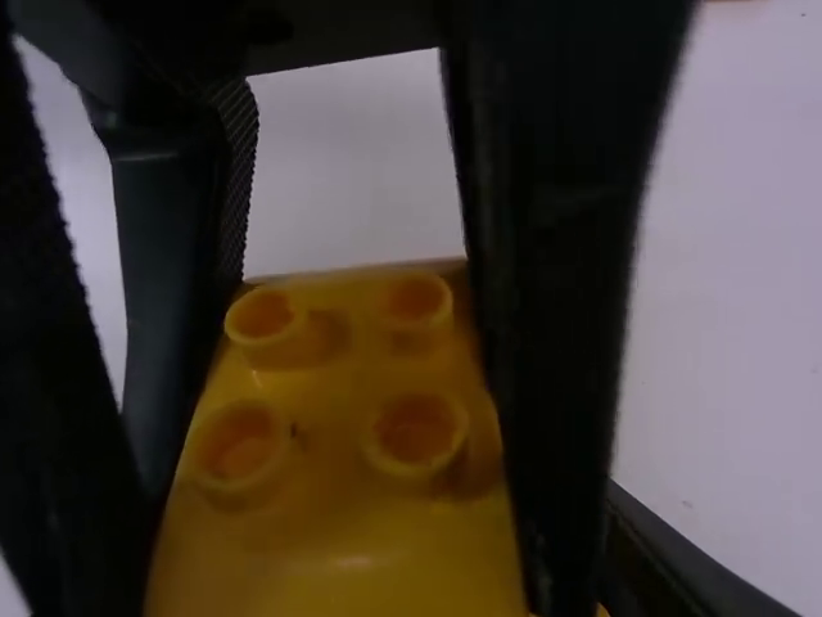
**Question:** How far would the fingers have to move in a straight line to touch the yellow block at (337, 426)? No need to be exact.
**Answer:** 4 centimetres.

